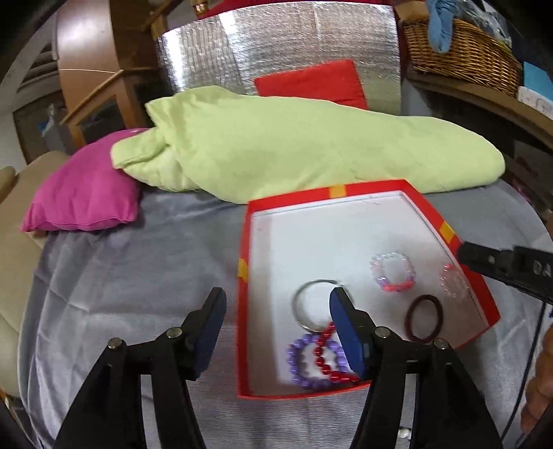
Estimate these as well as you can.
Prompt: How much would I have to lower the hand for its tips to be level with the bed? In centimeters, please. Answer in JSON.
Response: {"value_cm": 9.0}

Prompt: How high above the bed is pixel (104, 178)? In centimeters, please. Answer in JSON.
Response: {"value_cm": 13.6}

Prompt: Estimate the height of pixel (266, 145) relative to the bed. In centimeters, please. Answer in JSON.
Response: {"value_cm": 10.1}

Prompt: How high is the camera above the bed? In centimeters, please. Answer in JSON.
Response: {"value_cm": 20.3}

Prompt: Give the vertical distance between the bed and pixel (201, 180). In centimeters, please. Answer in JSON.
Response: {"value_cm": 7.5}

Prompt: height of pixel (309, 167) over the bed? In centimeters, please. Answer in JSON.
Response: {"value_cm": 5.6}

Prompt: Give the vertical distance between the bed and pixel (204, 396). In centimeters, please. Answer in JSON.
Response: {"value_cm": 0.0}

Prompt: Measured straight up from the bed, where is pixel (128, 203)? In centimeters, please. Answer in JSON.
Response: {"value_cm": 6.6}

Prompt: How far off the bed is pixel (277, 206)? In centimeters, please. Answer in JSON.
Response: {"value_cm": 1.7}

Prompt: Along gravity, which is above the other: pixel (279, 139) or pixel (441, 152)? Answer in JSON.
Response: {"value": "pixel (279, 139)"}

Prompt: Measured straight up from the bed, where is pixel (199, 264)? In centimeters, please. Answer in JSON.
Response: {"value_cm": 0.0}

